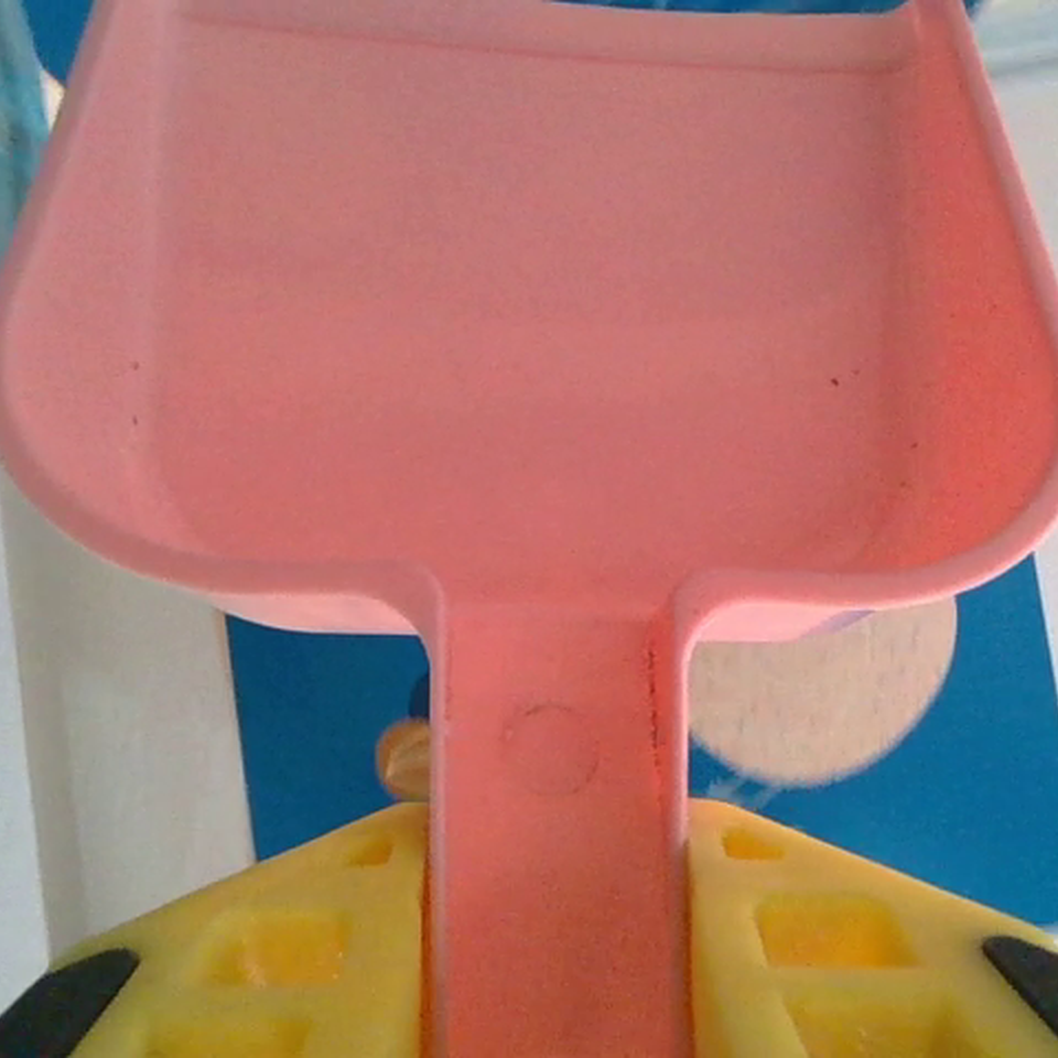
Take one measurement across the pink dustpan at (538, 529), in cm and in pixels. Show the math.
Real size ≈ 11.0 cm
Opposite edges: (67, 529), (1045, 529)
Size in pixels = 1045 − 67 = 978 px
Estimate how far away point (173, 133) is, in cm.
14.5
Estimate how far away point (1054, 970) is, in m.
0.063
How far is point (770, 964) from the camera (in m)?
0.065
